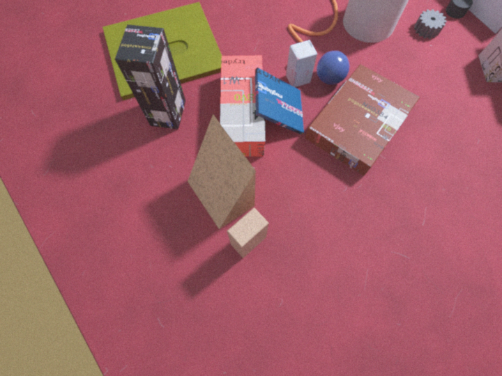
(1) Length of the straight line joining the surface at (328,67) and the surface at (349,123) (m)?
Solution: 0.08 m
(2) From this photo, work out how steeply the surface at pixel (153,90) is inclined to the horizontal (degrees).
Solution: 90°
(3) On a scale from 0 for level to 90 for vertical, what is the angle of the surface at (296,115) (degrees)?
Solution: 38°
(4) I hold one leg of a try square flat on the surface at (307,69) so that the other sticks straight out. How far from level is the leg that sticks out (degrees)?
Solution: 0°
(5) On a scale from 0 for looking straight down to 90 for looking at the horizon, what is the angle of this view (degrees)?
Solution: 21°
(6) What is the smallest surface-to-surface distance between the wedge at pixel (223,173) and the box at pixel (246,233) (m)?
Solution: 0.02 m
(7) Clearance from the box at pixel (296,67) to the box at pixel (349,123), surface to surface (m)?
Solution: 0.04 m
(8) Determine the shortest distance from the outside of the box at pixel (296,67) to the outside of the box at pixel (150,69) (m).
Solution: 0.14 m
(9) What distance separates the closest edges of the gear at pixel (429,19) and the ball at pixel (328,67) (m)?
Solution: 0.14 m
